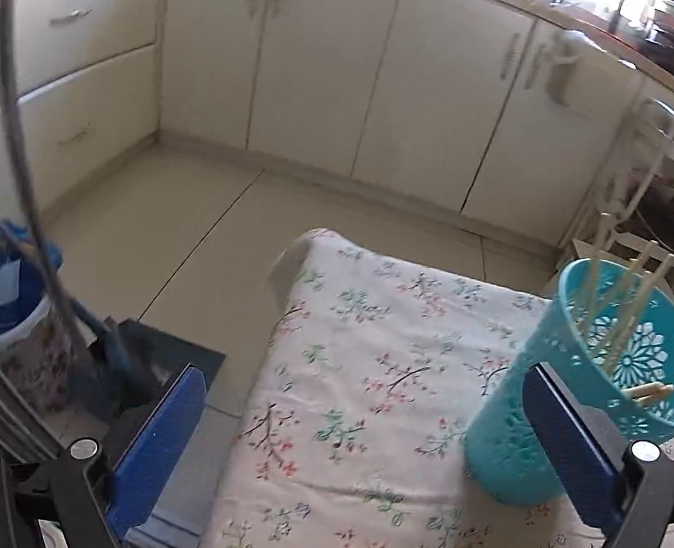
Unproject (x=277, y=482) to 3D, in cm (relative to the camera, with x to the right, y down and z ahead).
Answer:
(-4.1, 13.8, 23.4)

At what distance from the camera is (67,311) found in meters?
0.393

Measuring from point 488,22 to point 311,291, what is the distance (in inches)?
36.36

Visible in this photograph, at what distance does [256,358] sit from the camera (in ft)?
2.660

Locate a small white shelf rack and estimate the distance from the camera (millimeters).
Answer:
[635, 192], 832 millimeters

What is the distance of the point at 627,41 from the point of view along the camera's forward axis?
3.477 ft

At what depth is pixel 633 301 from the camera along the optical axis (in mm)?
217

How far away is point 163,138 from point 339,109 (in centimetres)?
69.4

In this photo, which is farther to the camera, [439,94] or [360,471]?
[439,94]

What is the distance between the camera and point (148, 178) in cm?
118.2

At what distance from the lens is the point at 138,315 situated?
0.816m

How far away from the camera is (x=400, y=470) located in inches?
10.15

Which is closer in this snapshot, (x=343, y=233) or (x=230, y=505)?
(x=230, y=505)

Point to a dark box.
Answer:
[153,358]

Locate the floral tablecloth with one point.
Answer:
[365,416]

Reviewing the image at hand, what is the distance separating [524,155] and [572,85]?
11.45 inches

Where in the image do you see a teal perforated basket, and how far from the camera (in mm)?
(611,384), 145 mm

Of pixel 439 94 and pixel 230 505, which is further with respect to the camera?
pixel 439 94

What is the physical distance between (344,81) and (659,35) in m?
1.303

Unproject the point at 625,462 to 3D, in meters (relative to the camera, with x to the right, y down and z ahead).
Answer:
(0.060, 0.041, 0.060)

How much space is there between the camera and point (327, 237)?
0.437 meters
